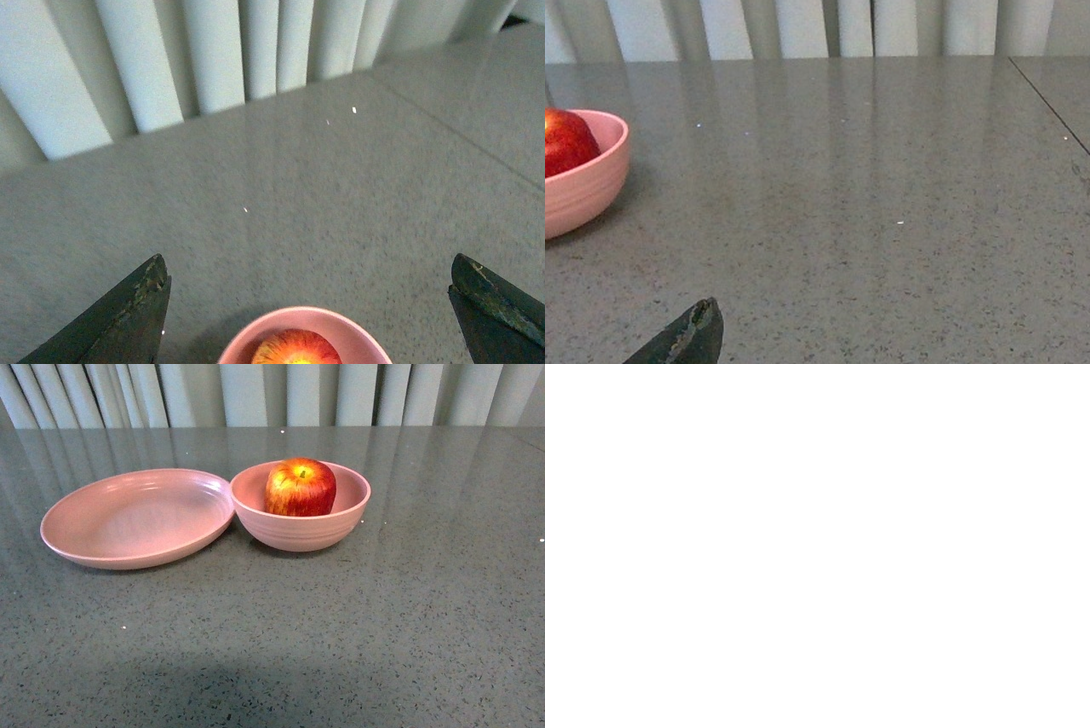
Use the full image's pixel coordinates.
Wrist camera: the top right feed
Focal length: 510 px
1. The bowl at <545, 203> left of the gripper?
Yes
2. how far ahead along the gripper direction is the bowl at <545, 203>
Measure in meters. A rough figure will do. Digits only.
0.17
